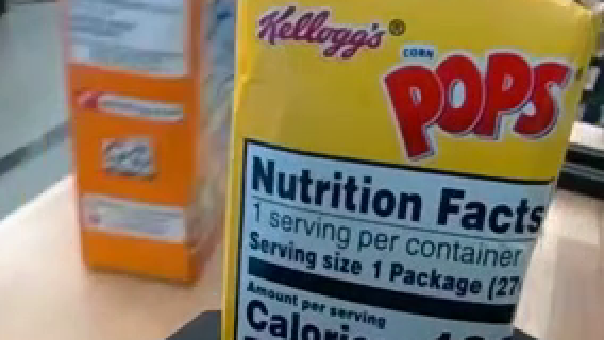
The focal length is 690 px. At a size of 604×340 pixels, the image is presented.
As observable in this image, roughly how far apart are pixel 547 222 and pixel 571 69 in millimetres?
573

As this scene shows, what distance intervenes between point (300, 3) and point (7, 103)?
9.198 ft

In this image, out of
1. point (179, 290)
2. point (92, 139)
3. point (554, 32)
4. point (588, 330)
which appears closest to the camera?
point (554, 32)

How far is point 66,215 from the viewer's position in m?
0.27

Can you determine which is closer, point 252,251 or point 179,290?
point 252,251

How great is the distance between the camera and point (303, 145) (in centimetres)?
7.6

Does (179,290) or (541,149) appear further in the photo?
(179,290)

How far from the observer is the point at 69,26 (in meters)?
0.20

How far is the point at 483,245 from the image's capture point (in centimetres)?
7.4

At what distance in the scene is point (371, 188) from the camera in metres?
0.07

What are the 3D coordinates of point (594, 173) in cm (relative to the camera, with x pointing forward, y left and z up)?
(66.7, -28.1, -0.4)

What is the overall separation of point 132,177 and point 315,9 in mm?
162

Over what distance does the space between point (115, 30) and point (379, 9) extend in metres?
0.15

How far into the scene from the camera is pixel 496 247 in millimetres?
74

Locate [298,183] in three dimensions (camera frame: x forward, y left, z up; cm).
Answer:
(7.7, 0.0, -0.2)

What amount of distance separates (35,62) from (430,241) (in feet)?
10.42

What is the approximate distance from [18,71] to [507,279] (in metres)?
3.11

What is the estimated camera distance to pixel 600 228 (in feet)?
2.00

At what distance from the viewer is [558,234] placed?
0.59 m

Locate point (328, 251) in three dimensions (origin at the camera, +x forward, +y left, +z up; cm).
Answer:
(7.8, -0.3, -0.9)

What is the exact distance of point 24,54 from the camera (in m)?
3.08

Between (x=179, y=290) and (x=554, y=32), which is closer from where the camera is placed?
(x=554, y=32)

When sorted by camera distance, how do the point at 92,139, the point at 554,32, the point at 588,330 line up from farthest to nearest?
1. the point at 588,330
2. the point at 92,139
3. the point at 554,32
